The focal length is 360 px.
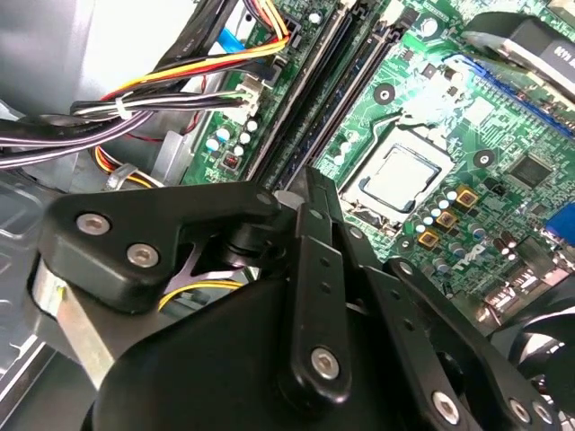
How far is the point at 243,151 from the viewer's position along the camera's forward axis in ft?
0.699

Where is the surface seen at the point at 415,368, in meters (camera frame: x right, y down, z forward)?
(0.026, 0.031, 0.071)

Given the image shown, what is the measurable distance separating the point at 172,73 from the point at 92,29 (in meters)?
0.102

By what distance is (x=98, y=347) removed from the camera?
2.55 inches

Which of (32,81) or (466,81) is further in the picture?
(32,81)

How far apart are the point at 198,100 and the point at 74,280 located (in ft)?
0.377

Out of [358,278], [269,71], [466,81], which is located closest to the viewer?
[358,278]

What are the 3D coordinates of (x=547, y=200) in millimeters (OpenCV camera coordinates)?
(168, -8, 226)

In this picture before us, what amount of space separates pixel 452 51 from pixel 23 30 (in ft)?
0.816

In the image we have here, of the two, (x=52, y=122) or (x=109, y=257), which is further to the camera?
(x=52, y=122)

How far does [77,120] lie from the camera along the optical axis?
0.516 ft

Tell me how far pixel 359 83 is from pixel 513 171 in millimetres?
111

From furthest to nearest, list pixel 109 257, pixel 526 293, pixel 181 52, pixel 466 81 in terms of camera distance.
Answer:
pixel 526 293 > pixel 466 81 > pixel 181 52 > pixel 109 257

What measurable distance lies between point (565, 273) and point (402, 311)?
0.189m

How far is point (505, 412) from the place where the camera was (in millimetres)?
76

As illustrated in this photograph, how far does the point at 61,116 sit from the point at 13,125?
1.9cm

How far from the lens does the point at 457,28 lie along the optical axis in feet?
0.591

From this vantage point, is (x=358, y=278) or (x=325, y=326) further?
(x=358, y=278)

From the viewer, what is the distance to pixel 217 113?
0.698 feet

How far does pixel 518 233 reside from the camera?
0.240 metres

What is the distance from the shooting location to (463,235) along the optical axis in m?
0.244

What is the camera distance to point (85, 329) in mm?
67

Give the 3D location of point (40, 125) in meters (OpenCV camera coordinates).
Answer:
(-0.104, -0.037, 0.149)
